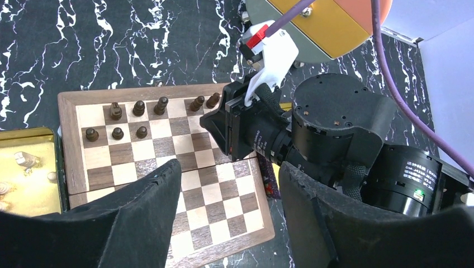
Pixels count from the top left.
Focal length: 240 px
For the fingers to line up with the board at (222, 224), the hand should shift 1.4 centimetres left.
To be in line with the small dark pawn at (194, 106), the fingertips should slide 5.9 centimetres left.
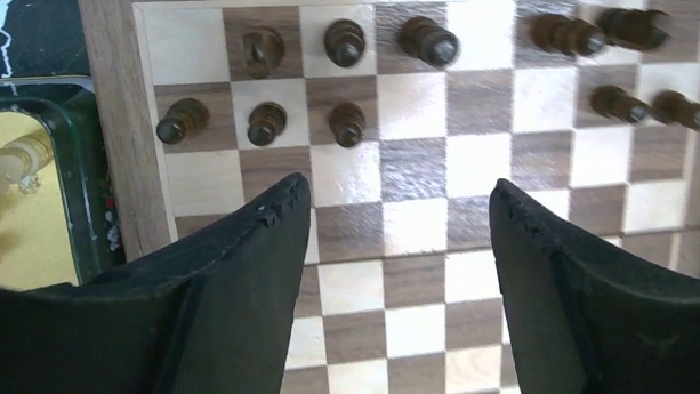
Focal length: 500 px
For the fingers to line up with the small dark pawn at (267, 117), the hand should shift 5.2 centimetres left.
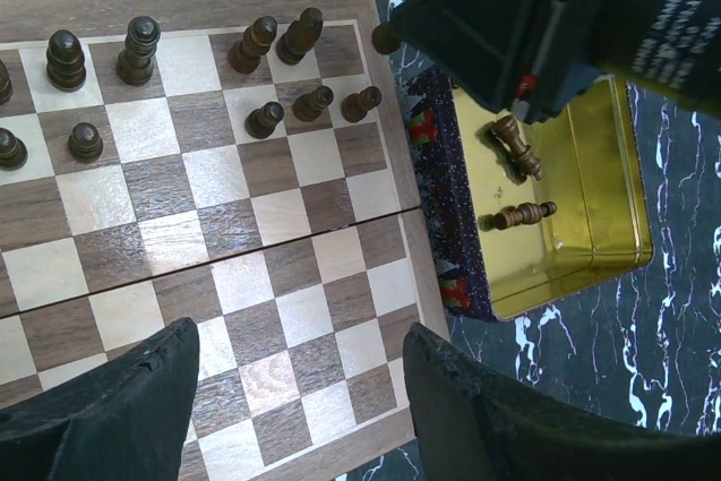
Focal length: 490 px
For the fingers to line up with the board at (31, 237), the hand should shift 12.6 centimetres left.
